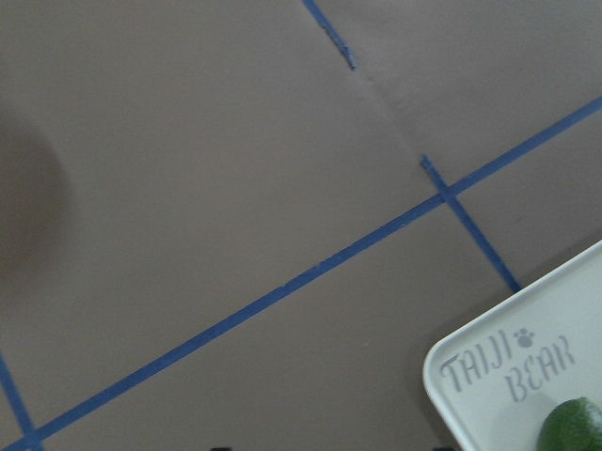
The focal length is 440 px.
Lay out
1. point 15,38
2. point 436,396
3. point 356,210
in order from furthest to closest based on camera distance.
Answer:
point 15,38 → point 356,210 → point 436,396

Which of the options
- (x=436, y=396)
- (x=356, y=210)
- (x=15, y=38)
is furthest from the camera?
(x=15, y=38)

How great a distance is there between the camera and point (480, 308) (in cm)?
36.4

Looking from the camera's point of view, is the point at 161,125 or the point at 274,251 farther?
the point at 161,125

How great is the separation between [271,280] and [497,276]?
0.191m

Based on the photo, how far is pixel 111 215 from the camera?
1.253 feet

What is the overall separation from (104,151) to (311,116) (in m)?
0.190

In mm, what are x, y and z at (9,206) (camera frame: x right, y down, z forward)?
(-257, -19, 384)

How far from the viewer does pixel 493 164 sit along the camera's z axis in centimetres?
39.3

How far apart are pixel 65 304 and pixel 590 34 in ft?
1.787

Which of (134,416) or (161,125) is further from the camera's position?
(161,125)

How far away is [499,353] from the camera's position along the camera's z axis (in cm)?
35.3

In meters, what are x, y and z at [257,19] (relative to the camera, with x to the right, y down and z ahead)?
(-0.043, -0.204, 0.426)

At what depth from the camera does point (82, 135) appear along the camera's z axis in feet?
1.308

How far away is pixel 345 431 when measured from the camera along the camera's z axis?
1.128ft

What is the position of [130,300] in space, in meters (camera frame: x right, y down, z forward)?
(-0.143, 0.060, 0.366)

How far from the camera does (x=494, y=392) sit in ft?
1.138

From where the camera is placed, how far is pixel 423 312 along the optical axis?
14.31 inches

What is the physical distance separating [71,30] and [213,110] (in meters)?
0.166

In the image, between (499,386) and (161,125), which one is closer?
(499,386)

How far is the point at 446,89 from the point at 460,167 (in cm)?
7.8

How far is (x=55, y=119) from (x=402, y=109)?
1.050ft

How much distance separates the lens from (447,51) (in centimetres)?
41.9
